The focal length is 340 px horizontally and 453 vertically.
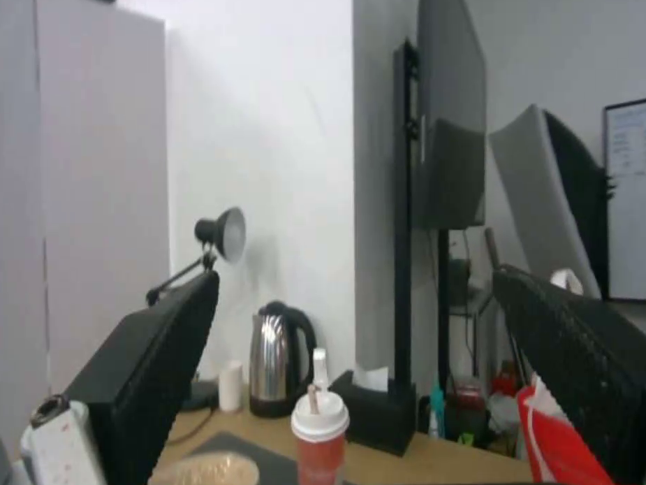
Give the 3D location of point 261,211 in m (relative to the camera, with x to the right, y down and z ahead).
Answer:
(-0.206, -0.078, 1.139)

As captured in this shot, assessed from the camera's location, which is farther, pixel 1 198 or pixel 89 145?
pixel 89 145

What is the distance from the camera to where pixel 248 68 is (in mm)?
1154

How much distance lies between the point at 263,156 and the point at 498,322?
2.526m

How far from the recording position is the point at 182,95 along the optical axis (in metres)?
1.350

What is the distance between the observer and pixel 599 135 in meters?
2.451

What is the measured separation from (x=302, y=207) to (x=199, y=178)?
495 millimetres

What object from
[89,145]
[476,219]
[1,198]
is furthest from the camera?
[476,219]

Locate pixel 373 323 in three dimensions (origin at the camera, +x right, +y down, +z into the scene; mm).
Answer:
(157, 187, 1035)

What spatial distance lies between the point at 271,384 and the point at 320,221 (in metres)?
0.376

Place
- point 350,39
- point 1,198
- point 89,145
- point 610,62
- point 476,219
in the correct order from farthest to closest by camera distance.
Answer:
1. point 610,62
2. point 476,219
3. point 89,145
4. point 1,198
5. point 350,39

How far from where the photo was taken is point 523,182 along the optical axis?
1.653m

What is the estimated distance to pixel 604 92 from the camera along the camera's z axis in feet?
7.977

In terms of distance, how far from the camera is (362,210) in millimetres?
986

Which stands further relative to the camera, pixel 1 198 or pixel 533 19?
pixel 533 19

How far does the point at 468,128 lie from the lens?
3.927 feet

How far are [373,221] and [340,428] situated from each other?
61.1 centimetres

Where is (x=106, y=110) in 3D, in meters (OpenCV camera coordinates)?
(-0.808, -0.369, 1.265)

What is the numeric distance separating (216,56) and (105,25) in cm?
43.2

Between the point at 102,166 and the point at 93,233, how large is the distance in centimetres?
18.9

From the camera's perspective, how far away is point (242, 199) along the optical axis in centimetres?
118.4

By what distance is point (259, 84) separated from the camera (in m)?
1.127

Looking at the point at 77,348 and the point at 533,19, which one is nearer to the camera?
the point at 77,348
